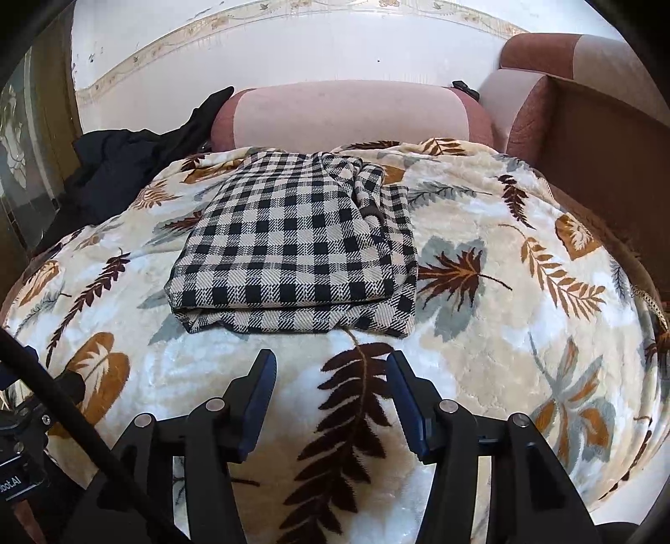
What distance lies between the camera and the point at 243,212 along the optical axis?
242 mm

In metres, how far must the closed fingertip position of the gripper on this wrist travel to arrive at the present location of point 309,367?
0.057

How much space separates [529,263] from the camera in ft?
0.792

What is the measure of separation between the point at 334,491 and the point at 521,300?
23.4 centimetres

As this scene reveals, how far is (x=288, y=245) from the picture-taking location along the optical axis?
0.744 feet

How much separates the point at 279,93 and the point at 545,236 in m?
0.706

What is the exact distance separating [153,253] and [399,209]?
34.6 centimetres

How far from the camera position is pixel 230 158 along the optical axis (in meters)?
0.558

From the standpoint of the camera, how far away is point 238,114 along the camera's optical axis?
21.77 inches

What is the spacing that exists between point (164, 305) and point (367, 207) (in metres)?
0.235

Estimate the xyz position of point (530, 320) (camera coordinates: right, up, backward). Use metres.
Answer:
(0.187, -0.032, -0.186)

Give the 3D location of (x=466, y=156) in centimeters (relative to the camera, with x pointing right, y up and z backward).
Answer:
(33.3, 32.0, -50.7)

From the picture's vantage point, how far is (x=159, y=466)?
1.92 inches

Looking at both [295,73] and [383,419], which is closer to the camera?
[383,419]

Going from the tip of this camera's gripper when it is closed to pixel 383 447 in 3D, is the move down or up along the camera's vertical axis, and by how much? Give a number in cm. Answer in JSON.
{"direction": "down", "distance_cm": 6.4}

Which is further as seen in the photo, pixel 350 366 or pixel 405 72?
pixel 405 72

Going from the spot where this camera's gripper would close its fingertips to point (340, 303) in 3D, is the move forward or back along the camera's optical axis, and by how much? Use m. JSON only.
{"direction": "forward", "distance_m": 0.064}

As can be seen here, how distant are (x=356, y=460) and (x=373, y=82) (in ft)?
2.612

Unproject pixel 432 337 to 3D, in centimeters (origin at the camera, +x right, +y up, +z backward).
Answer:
(8.2, -4.1, -19.3)

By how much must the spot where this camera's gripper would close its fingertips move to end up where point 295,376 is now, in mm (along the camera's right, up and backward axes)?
(-26, -28, -45)

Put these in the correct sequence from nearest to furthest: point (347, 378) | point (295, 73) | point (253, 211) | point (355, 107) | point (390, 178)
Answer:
point (347, 378) → point (253, 211) → point (390, 178) → point (355, 107) → point (295, 73)

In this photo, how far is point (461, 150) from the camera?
20.11 inches

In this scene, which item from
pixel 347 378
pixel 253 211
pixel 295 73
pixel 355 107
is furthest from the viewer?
pixel 295 73

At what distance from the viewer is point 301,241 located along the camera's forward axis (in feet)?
0.749

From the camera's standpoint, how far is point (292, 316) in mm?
193

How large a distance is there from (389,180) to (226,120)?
497 mm

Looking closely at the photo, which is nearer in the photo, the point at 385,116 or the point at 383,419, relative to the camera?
the point at 383,419
